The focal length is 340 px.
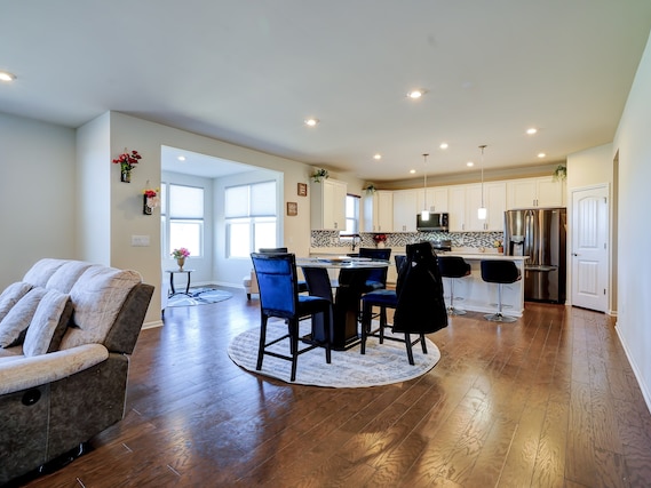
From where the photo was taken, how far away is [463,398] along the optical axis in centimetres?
239

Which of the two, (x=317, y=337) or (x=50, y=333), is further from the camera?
(x=317, y=337)

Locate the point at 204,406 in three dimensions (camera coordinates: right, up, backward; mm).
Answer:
(-799, -1069, -2245)

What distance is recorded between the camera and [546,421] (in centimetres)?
210

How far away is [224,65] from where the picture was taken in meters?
2.93

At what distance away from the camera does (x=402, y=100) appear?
3.64m

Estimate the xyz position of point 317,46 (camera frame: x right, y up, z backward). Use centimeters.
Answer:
(-6, 151, -263)

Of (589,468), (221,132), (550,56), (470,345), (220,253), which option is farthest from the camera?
(220,253)

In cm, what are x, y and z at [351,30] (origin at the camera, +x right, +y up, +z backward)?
(18, 151, -243)

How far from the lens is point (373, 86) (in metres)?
3.32

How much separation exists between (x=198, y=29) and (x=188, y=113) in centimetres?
177

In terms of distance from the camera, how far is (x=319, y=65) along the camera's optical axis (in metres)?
2.93

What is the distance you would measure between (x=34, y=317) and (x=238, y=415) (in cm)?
139

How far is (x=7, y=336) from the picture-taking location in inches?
83.9

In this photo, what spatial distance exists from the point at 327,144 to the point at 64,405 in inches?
181

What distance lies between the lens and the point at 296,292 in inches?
102

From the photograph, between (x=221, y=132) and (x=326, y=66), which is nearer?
(x=326, y=66)

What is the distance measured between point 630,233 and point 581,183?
2867 mm

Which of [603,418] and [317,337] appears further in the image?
[317,337]

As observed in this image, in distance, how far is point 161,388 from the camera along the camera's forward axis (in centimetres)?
252

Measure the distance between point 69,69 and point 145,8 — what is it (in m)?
1.34

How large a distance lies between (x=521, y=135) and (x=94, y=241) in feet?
19.2

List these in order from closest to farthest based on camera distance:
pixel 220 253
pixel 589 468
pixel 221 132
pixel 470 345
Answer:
pixel 589 468
pixel 470 345
pixel 221 132
pixel 220 253
